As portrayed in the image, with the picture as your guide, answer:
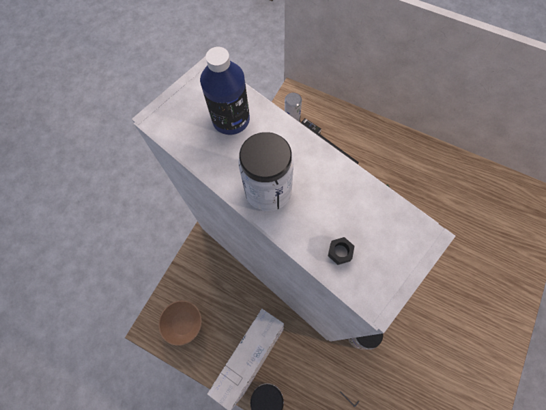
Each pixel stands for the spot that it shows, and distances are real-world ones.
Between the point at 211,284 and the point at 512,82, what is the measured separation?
957 mm

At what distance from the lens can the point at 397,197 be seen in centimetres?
55.6

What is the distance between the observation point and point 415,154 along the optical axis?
122.6 cm

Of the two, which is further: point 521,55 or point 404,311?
point 404,311

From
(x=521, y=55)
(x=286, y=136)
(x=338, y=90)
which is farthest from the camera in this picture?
(x=338, y=90)

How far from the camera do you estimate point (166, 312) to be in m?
1.037

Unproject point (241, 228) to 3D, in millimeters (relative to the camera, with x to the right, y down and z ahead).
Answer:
(-54, 40, 640)

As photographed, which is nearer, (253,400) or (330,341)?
(253,400)

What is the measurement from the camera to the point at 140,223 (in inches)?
84.72

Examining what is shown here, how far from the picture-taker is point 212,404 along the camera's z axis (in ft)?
5.937

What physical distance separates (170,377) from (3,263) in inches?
45.13

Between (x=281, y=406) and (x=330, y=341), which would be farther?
(x=330, y=341)

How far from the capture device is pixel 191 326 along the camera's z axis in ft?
3.421

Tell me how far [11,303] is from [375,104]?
6.841 ft

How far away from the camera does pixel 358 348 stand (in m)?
0.997

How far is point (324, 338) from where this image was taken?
3.372 feet

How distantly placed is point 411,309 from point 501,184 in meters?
0.508

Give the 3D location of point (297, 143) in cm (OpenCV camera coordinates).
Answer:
(4.0, -9.8, 59.3)

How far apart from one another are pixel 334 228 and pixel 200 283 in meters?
0.654

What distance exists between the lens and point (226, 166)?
58.1cm

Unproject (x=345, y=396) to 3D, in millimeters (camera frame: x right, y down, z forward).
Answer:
(187, 498, 973)

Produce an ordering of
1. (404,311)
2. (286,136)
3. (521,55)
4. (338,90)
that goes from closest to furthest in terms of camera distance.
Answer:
(286,136) → (521,55) → (404,311) → (338,90)

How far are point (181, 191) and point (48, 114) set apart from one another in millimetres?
2106
